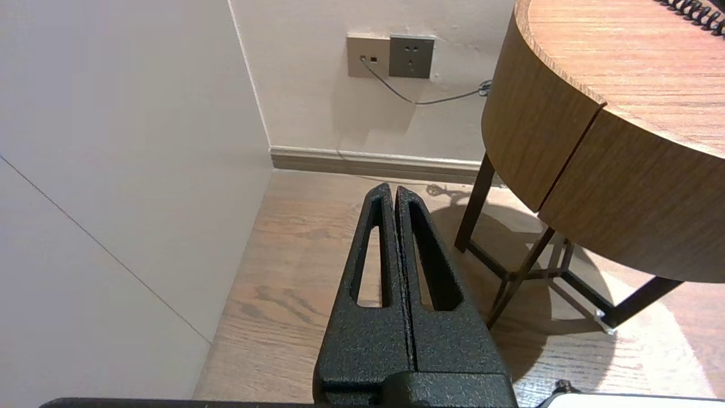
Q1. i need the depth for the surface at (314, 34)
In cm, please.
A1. I'd estimate 76.5 cm.

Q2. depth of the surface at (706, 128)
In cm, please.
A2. Estimated at 27.2 cm.

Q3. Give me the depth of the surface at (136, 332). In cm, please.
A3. It's roughly 49.1 cm from the lens.

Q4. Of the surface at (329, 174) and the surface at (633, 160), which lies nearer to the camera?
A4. Should be the surface at (633, 160).

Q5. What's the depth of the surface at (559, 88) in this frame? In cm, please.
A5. Roughly 32.6 cm from the viewpoint.

